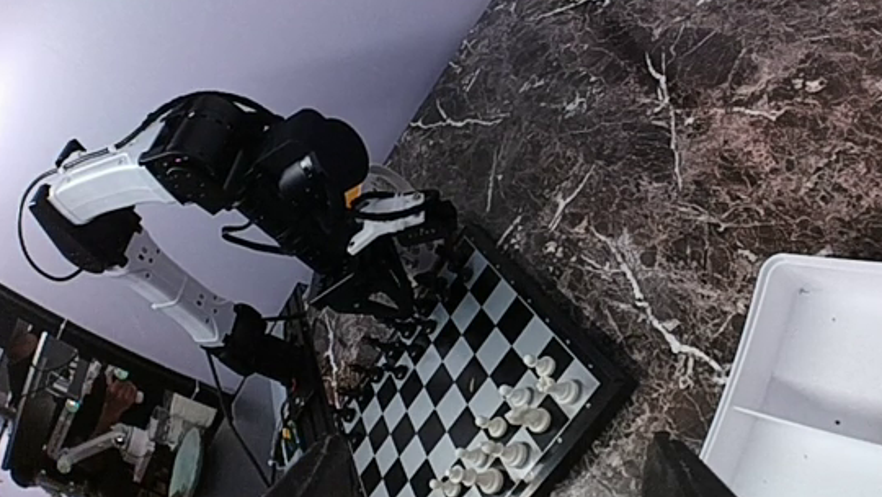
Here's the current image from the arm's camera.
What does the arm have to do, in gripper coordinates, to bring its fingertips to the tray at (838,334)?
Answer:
right 7.2 inches / down 3.7 inches / forward 5.3 inches
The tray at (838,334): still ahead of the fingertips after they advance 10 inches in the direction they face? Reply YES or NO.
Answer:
NO
